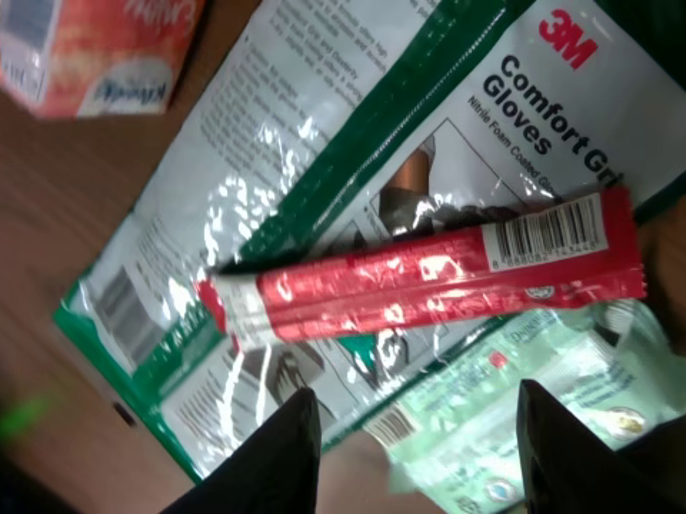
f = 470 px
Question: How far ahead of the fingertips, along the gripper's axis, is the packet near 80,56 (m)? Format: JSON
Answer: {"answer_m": 0.074}

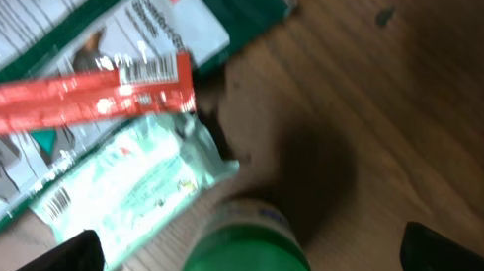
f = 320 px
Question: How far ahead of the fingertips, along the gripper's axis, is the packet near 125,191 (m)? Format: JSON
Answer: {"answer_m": 0.090}

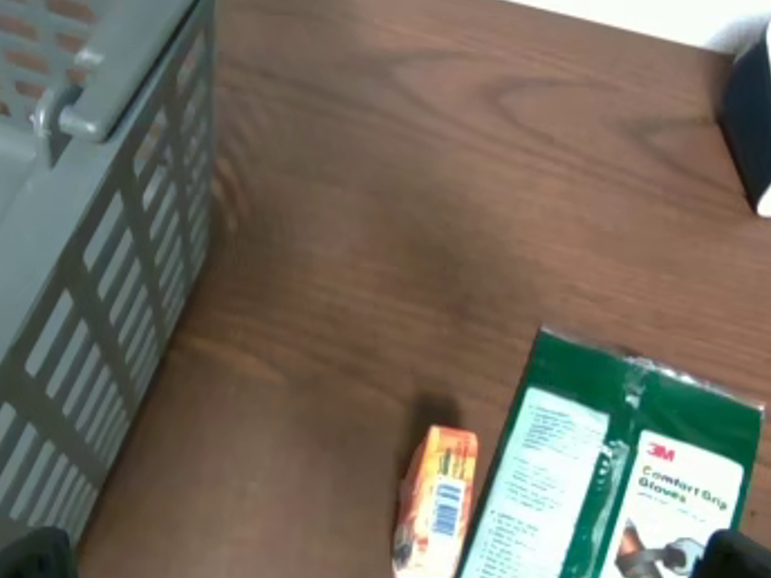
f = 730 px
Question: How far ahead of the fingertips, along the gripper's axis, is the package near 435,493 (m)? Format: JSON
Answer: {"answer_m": 0.215}

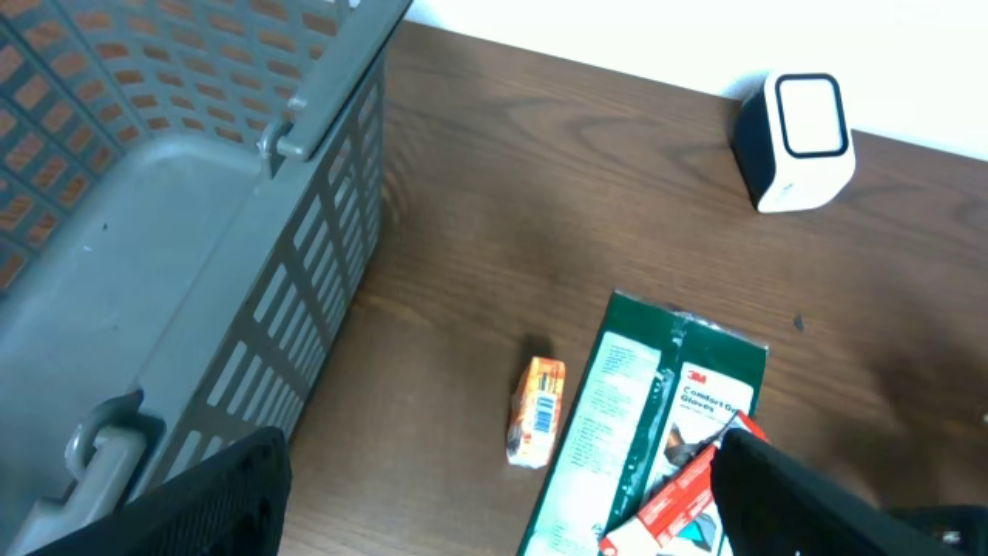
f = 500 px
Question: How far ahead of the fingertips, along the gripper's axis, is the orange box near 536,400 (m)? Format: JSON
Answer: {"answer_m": 0.217}

